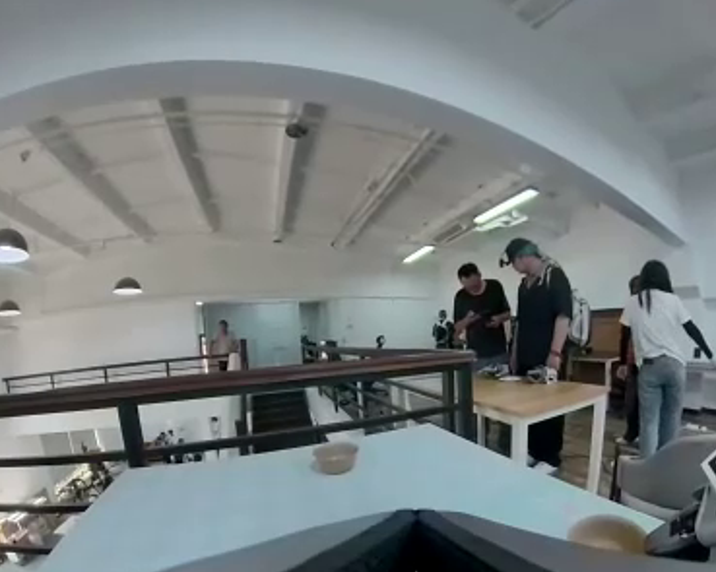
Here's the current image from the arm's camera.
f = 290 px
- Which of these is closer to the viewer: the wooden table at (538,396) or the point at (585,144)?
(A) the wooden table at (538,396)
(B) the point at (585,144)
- (A) the wooden table at (538,396)
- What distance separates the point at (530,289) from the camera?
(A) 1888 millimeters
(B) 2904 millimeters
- (A) 1888 millimeters
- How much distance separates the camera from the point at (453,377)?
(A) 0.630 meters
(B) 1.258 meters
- (B) 1.258 meters
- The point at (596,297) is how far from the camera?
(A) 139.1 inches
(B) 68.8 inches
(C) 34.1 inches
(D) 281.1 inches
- (A) 139.1 inches
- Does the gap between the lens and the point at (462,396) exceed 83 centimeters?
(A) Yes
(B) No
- (A) Yes
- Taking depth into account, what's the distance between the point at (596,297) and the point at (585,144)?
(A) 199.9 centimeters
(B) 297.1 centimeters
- (B) 297.1 centimeters
